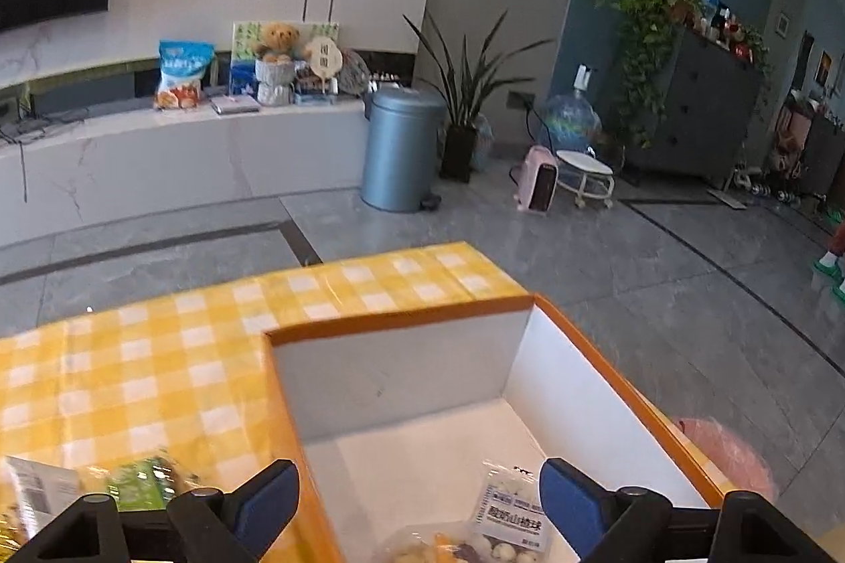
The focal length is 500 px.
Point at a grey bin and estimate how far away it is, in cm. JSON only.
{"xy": [406, 117], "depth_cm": 145.0}
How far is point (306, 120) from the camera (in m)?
1.490
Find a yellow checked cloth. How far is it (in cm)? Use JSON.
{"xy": [105, 389], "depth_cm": 36.5}
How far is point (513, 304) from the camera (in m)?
0.372
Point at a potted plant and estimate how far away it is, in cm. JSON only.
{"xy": [466, 87], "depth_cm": 178.1}
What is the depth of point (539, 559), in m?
0.309
